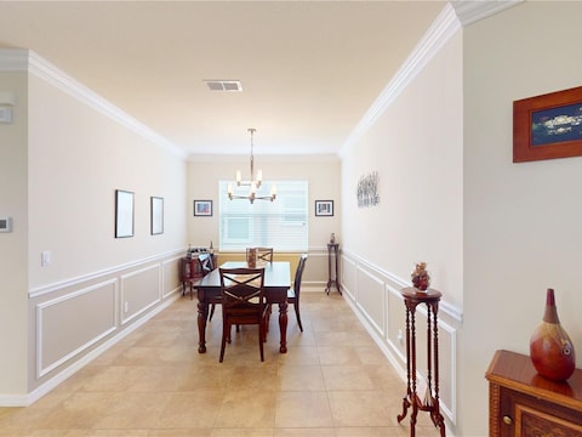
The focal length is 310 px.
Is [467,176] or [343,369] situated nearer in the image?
[467,176]

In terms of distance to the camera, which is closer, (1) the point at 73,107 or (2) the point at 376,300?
(1) the point at 73,107

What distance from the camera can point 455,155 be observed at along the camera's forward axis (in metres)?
1.88

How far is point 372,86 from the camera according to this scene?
2.93m

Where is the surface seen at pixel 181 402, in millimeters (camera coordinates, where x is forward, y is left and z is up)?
(2453, 865, -1447)

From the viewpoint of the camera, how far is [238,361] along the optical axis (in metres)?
3.14

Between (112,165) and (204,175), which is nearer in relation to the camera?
(112,165)

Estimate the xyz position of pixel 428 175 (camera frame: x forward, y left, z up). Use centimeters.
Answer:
(225, -99, 31)

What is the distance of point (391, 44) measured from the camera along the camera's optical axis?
2.22 metres

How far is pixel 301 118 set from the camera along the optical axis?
12.7ft

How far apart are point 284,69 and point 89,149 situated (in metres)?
2.18

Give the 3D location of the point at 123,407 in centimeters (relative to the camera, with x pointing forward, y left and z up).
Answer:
(239, 129, -145)

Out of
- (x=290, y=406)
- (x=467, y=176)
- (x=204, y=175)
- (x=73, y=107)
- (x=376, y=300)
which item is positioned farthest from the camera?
(x=204, y=175)

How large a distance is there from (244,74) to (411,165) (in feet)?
5.28

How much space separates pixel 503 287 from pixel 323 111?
2664mm

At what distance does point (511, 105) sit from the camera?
5.37ft

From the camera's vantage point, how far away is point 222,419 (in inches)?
88.1

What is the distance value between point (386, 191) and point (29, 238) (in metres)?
3.17

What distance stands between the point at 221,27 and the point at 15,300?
2.54 metres

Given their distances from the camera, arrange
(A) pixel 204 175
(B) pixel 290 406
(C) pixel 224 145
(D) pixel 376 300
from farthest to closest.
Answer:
(A) pixel 204 175 → (C) pixel 224 145 → (D) pixel 376 300 → (B) pixel 290 406

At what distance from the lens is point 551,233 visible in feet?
5.00

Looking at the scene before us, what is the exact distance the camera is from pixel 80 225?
10.0 ft

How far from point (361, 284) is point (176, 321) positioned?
8.68 ft
